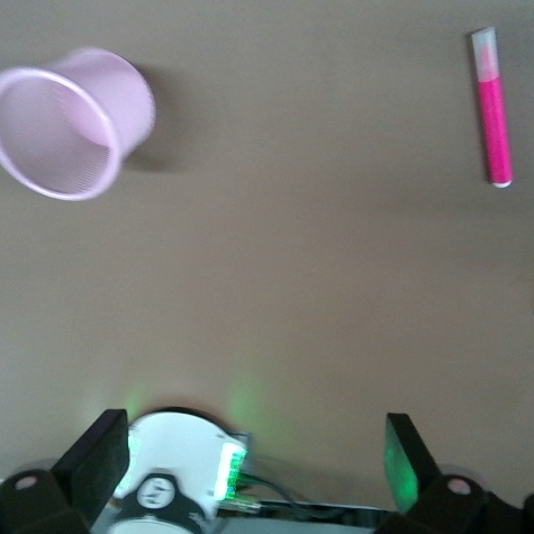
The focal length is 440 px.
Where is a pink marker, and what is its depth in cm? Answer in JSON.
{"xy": [485, 38], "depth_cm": 32.2}
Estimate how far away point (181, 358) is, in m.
0.547
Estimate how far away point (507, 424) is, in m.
0.591
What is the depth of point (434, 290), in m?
0.466
